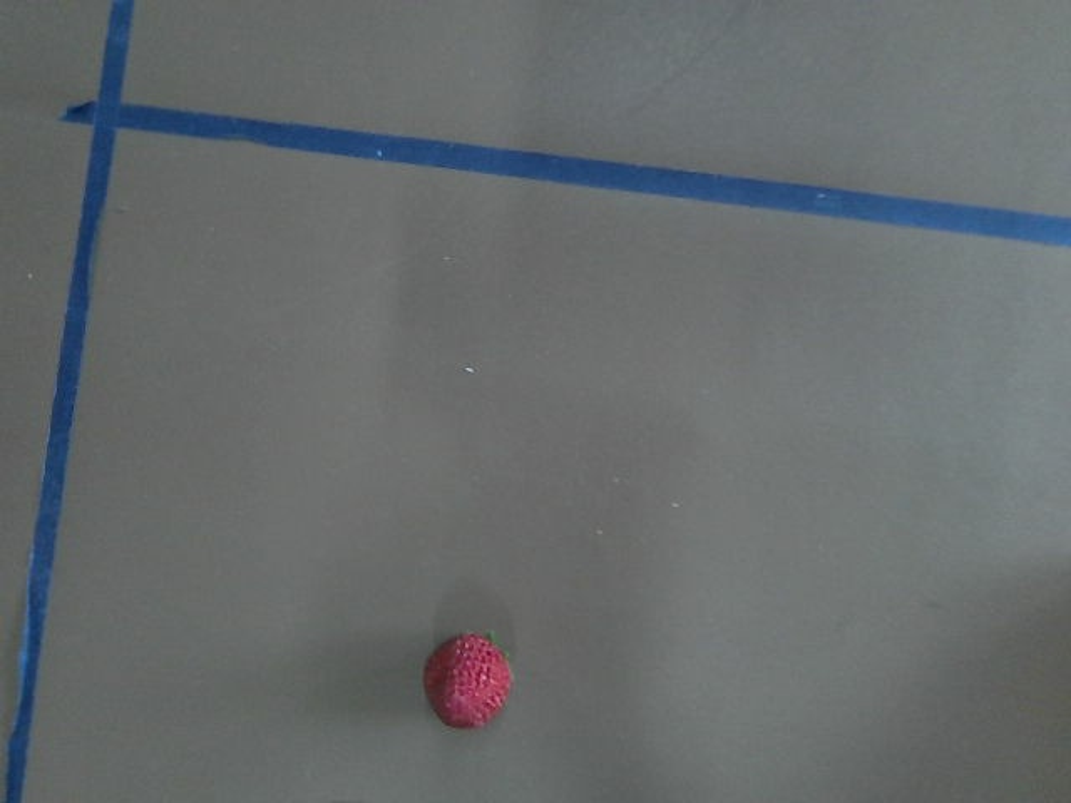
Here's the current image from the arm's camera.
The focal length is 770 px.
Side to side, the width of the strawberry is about 3 centimeters.
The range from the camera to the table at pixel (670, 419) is 29 centimeters.
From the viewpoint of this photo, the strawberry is 27 centimeters away.
